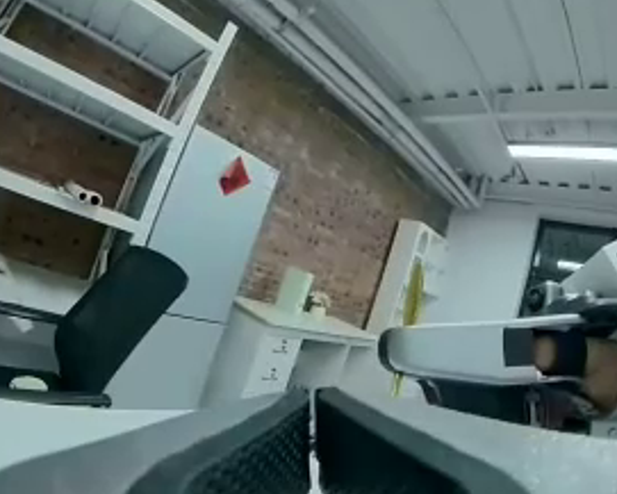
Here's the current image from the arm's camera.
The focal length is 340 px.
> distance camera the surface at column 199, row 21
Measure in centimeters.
189.1 cm
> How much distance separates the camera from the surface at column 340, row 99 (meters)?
2.724 m
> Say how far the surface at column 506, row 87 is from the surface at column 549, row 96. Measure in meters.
0.355 m
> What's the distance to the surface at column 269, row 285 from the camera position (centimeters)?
268.1 cm
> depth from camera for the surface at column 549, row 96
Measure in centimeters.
214.9 cm
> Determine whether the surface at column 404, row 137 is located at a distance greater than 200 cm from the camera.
Yes
